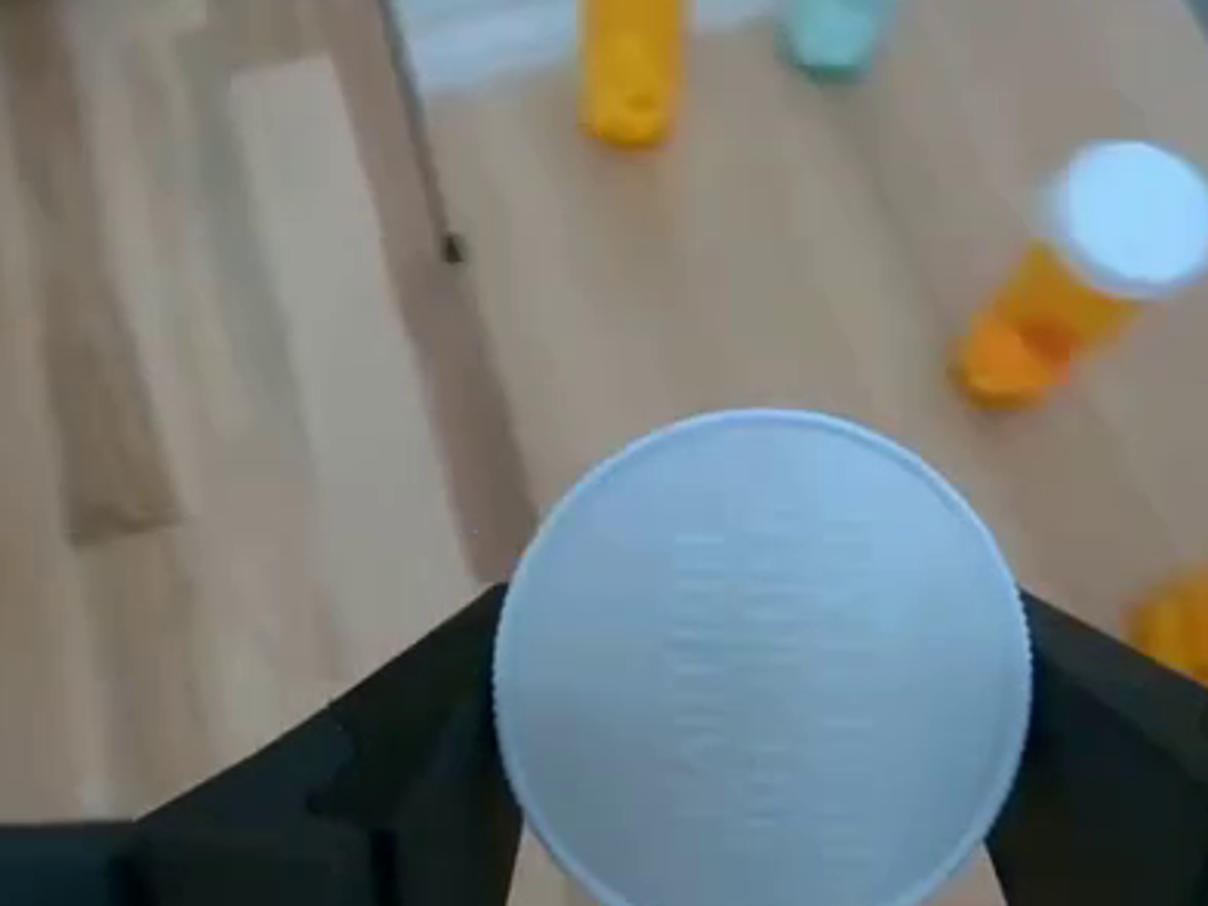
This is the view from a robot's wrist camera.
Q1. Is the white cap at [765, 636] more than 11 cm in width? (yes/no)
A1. no

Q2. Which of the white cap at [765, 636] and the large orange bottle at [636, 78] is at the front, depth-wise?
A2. white cap

